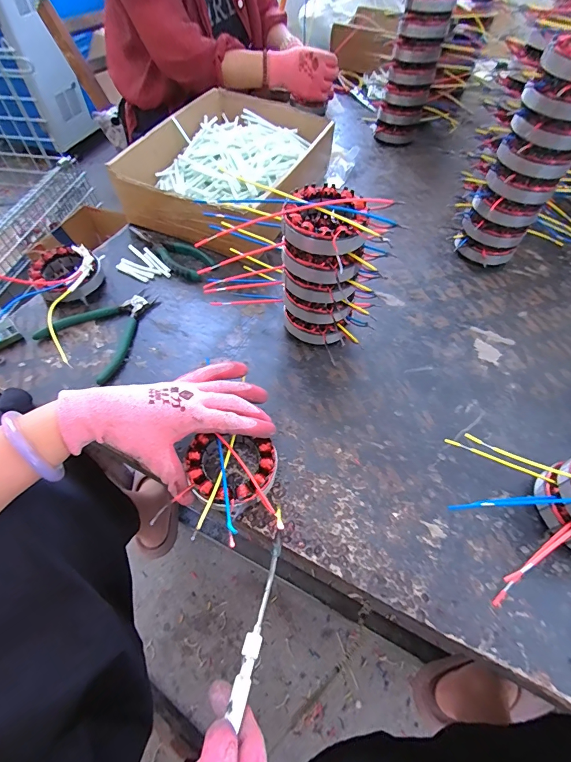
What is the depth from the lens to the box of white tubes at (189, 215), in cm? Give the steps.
Edge pixels: (107, 169), (327, 169)
Real span parallel to the image plane ≈ 37.2 cm
Span in the image = 327 - 107 = 220 px
Focal length ≈ 370 px
Distance = focal length · real span / span in the image = 370 · 37.2 / 220 = 62.6 cm
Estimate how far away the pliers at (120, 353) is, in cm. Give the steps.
Edge pixels: (155, 300), (95, 384)
Real span parallel to the image plane ≈ 13.2 cm
Span in the image = √((155 - 95)² + (384 - 300)²) = 103 px
Distance = focal length · real span / span in the image = 370 · 13.2 / 103 = 47.4 cm
